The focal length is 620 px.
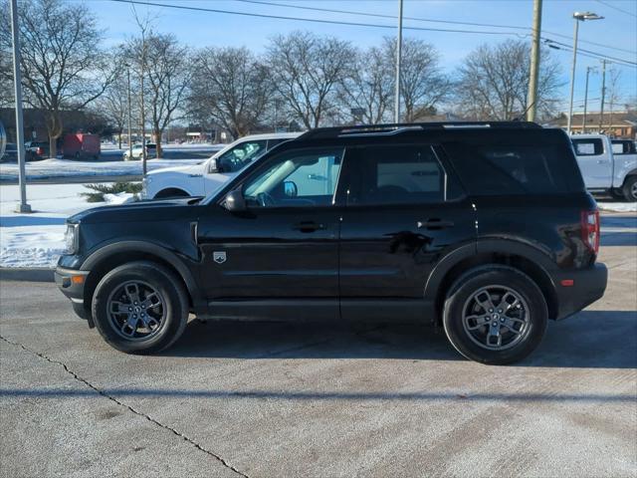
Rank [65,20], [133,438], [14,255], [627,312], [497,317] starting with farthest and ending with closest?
[65,20] → [14,255] → [627,312] → [497,317] → [133,438]

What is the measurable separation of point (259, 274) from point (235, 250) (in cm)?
28

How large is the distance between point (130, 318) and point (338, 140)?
2.38 metres

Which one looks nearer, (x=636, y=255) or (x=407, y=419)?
(x=407, y=419)

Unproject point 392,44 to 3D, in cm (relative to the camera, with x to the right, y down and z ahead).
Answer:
(560, -1471, 4712)

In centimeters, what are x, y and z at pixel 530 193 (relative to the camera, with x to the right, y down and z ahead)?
(176, -38, 520)

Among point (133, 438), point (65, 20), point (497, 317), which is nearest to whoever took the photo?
point (133, 438)

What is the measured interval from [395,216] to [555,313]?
158 centimetres

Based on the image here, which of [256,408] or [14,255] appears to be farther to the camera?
[14,255]

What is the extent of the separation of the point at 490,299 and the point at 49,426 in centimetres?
344

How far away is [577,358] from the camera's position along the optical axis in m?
5.43

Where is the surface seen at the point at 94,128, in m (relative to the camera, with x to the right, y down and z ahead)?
(-27.58, -13.52, 76.62)

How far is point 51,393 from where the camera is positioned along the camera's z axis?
458 centimetres

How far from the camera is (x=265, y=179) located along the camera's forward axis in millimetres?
5395

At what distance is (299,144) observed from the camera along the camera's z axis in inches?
213

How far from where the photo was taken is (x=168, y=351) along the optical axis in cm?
559

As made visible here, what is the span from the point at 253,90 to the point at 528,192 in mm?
49974

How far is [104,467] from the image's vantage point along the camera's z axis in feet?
11.6

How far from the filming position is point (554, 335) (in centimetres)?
609

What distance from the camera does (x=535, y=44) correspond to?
15086 mm

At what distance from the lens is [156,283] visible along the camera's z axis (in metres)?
5.30

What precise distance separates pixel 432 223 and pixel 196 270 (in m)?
2.02
